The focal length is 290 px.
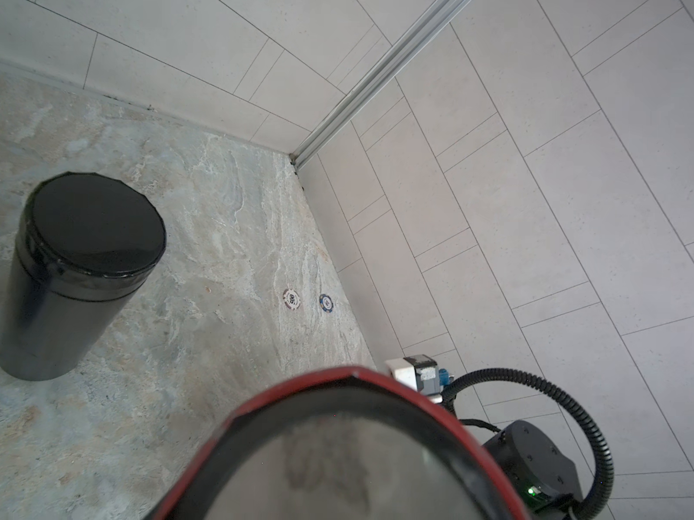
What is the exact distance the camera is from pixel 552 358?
0.525 metres

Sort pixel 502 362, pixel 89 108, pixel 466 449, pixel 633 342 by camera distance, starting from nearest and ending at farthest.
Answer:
1. pixel 466 449
2. pixel 89 108
3. pixel 633 342
4. pixel 502 362

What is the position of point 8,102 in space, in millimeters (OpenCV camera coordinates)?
(-398, -174, 338)

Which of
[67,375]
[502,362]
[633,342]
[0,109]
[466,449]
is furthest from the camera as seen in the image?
[502,362]

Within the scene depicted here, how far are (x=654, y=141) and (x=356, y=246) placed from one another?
52.8 centimetres

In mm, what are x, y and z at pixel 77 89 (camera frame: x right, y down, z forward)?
(-378, -224, 406)

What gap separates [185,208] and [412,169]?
448 millimetres

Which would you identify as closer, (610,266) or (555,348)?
(610,266)

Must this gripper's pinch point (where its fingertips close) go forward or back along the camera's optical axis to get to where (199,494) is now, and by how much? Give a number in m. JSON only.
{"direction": "back", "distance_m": 0.030}

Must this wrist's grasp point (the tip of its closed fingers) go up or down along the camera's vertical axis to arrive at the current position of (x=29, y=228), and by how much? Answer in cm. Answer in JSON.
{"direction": "up", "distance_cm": 6.9}

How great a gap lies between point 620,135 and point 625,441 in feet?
1.510

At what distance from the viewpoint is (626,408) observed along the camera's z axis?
1.562 ft

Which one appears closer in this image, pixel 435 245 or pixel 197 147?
pixel 197 147

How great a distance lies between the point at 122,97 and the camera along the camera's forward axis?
0.470 metres

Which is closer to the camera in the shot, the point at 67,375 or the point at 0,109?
the point at 67,375

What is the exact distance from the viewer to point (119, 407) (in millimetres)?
293

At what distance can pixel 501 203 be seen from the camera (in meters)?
0.556

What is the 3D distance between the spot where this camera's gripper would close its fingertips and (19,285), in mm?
205

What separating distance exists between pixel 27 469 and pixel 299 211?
557mm

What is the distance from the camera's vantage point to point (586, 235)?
0.495 meters

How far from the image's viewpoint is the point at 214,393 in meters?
0.372

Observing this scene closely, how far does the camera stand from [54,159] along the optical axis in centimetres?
34.8

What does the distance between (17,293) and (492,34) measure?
72.1 centimetres

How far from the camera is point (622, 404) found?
47.9 cm

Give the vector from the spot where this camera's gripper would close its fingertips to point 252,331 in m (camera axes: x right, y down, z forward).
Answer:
(-0.150, 0.054, 0.362)

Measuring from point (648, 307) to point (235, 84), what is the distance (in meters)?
0.768

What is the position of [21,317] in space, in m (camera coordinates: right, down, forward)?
(-0.212, 0.035, 0.181)
